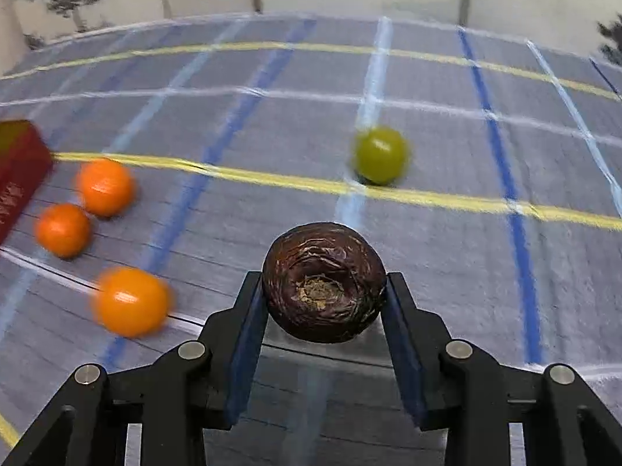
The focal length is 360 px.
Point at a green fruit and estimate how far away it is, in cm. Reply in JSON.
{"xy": [382, 153], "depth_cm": 21.0}
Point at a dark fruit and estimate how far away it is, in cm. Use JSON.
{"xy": [324, 279], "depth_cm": 10.6}
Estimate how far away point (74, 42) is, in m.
0.54
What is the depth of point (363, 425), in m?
0.13
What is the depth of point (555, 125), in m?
0.27
